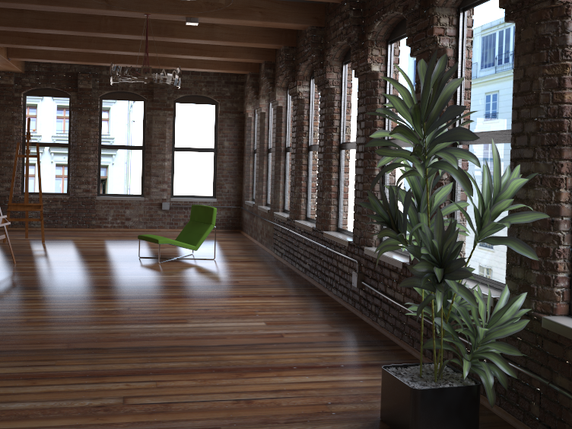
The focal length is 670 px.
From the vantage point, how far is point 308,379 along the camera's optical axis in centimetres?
471

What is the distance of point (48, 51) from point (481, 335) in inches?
388

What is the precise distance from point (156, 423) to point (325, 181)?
15.2 feet

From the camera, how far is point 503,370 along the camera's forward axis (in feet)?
11.9

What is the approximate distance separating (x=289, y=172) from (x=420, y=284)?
7.06m

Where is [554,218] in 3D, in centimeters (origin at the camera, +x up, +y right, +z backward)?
(-2, 148, -373)

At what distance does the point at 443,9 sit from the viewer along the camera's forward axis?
5002 mm

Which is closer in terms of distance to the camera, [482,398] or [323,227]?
[482,398]

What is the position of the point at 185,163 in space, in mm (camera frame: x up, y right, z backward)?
(1064, -2101, -14102)

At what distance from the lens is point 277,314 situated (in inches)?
262

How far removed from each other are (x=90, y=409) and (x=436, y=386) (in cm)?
200

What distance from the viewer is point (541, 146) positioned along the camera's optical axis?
3.76m

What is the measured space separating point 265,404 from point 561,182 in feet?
7.13

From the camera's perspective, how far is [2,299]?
22.7ft

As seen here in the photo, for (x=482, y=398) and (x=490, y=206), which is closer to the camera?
(x=490, y=206)

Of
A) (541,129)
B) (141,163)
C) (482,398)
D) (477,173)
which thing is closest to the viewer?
(541,129)

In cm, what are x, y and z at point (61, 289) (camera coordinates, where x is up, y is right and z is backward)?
(-83, -249, -754)

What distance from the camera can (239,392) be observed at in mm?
4392

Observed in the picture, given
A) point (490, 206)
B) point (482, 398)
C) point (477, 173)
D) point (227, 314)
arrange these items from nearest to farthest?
point (490, 206)
point (482, 398)
point (477, 173)
point (227, 314)

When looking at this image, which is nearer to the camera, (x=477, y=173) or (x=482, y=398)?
(x=482, y=398)

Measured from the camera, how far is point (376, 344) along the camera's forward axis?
18.6ft

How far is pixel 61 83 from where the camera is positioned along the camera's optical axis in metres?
13.2

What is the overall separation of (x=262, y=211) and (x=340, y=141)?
417 cm
